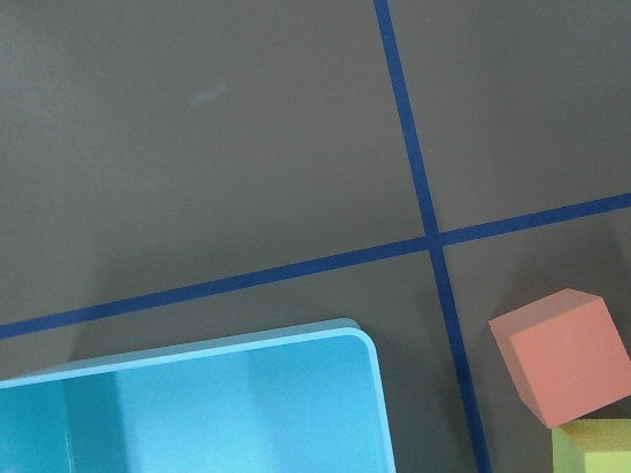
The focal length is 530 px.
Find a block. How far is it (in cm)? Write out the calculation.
Pixel: (570, 369)
Edges: (541, 299), (589, 411)
Apparent size = √((589 - 541)² + (411 - 299)²) = 122 px
Physical size ≈ 7.7 cm
Distance from the camera = focal length · physical size / apparent size = 530 · 7.7 / 122 = 33.5 cm
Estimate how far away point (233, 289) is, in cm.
39.8
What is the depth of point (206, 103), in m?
0.41
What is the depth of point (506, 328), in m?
0.35
